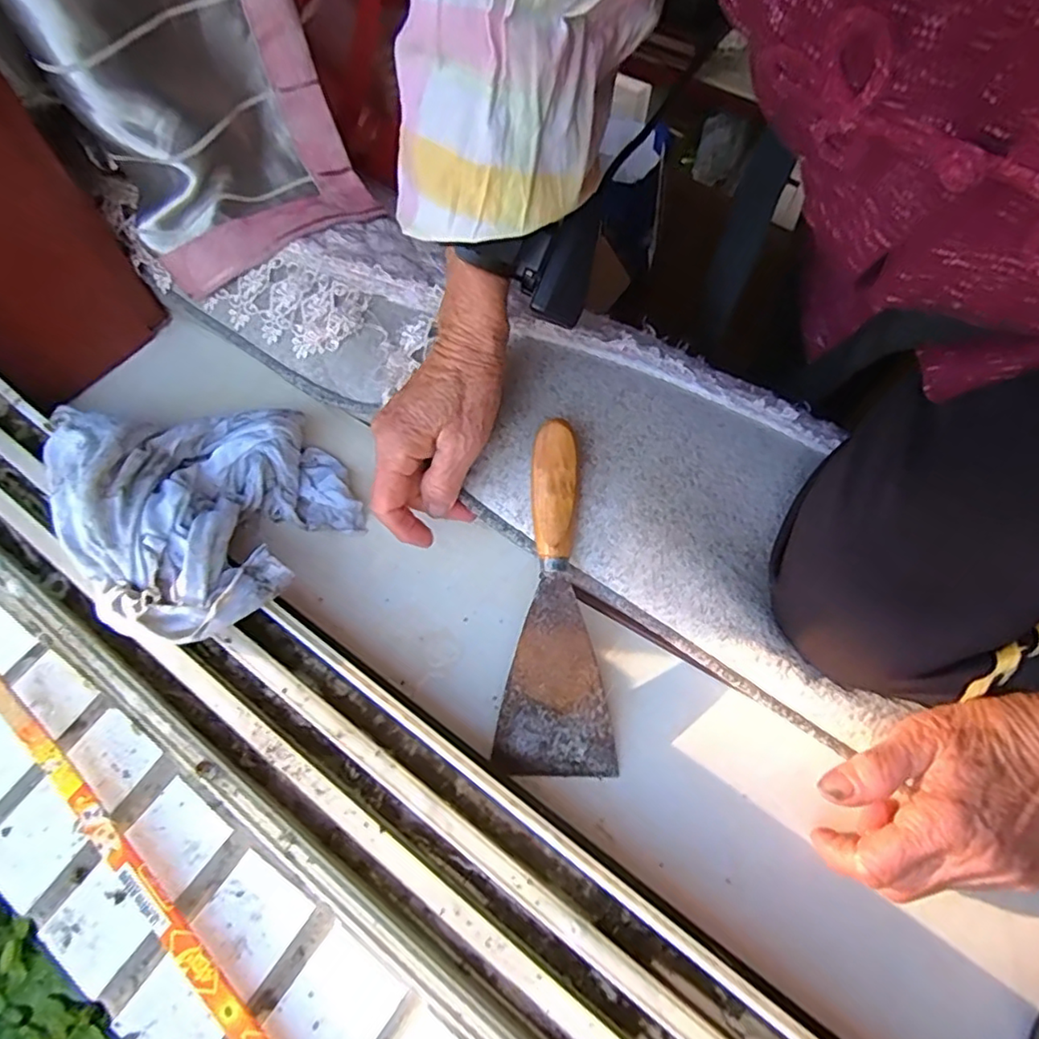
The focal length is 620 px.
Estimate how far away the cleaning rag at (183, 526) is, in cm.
39.2
